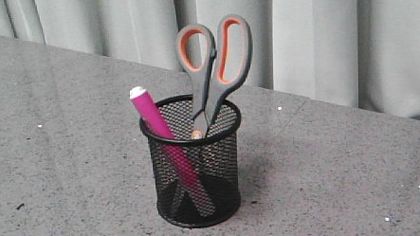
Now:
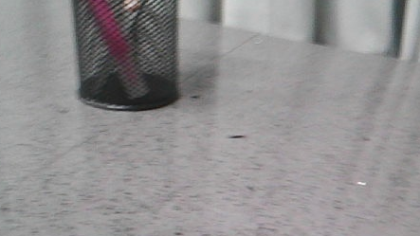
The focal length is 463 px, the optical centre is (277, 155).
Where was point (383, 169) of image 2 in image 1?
out of view
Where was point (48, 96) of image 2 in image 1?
[135, 213]
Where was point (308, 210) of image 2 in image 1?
out of view
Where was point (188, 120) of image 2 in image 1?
[250, 235]
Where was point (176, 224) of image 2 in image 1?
out of view
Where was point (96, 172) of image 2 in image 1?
out of view
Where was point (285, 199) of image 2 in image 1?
out of view
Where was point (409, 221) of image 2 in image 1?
out of view
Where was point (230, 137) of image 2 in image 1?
out of view
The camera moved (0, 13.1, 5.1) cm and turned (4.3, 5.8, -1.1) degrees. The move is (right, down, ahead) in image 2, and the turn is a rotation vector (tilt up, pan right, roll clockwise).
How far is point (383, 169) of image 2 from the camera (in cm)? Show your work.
Match in image 1: out of view, so can't triangulate
Depth ≈ 32.7 cm
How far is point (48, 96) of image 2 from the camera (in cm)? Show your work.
Match in image 1: (135, 213)
Lens distortion: small
Corrected for the turn = (135, 213) rotated by (-4.3, -5.8, 1.1) degrees = (78, 248)
Disparity in y = 248 - 96 = 152 px
Pixels from centre = 248 - 155 = 93 px
Depth = (focal length · move down - pixels from centre · move ahead) / disparity = (463 · 13.1 - 93 · 5.1) / 152 = (6065.3 - 474.3) / 152 = 5591 / 152 = 36.8 cm
